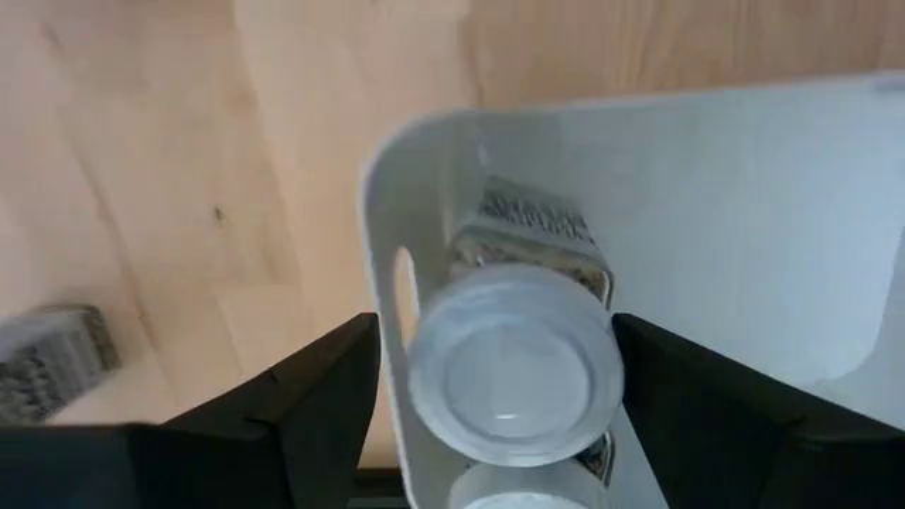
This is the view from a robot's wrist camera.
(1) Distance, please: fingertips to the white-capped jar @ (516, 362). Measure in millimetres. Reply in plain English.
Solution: Straight-line range from the fingertips to the white-capped jar @ (516, 362): 21 millimetres.
